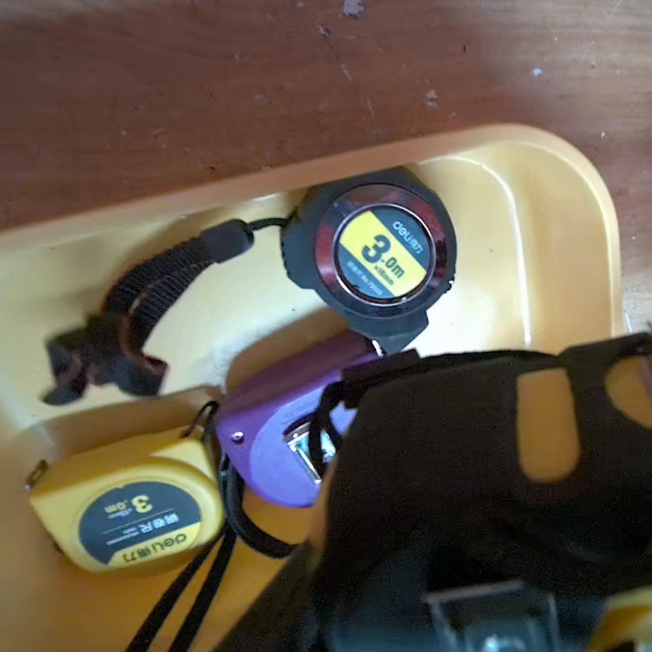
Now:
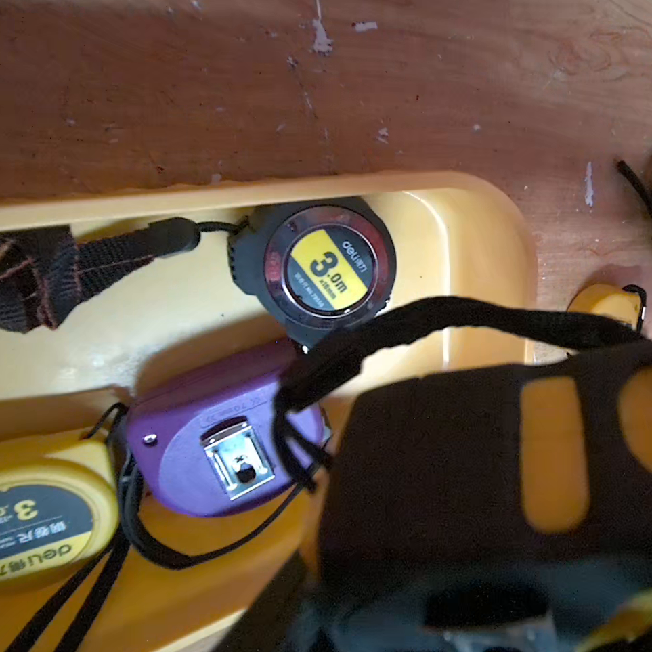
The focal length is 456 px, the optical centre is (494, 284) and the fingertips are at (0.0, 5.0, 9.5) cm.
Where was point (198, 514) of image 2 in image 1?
[293, 504]
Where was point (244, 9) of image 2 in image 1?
out of view
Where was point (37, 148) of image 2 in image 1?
[100, 164]
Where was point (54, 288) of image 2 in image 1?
[136, 304]
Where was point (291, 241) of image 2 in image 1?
[337, 228]
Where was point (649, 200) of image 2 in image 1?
out of view
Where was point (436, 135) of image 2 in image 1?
[491, 88]
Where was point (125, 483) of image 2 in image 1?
[224, 477]
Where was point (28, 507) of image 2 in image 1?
[143, 501]
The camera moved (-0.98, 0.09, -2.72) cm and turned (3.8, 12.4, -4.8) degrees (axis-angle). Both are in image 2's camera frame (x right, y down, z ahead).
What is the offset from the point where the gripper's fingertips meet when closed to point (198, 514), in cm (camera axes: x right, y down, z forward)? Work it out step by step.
In image 1: (293, 504)
Lens distortion: small
Corrected for the turn = (293, 504) rotated by (-3.8, -12.4, 4.8) degrees = (126, 552)
Parallax in x = 126 - 198 = -72 px
Pixels from centre = 126 - 494 = -368 px
Depth = (focal length * move right - pixels from centre * move ahead) / parallax = (456 * (-0.98) - (-368) * (-2.72)) / (-72) = (-446.88 - 1000.96) / (-72) = -1447.84 / (-72) = 20.1 cm
Right of the camera: about -13.1 cm
Down from the camera: about 9.5 cm
Offset = (right, down, depth) - fingertips = (-13.1, 9.5, 20.1) - (0.0, 5.0, 9.5) = (-13.1, 4.5, 10.6) cm
Would the fingertips close on that exact spot? no
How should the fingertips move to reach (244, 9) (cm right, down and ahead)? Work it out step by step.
In image 1: out of view, so can't triangulate
Depth: about 17.4 cm
Right of the camera: about -9.6 cm
Down from the camera: about -9.9 cm
Offset = (right, down, depth) - fingertips = (-9.6, -9.9, 17.4) - (0.0, 5.0, 9.5) = (-9.6, -14.9, 7.9) cm
Would the fingertips close on that exact spot? no
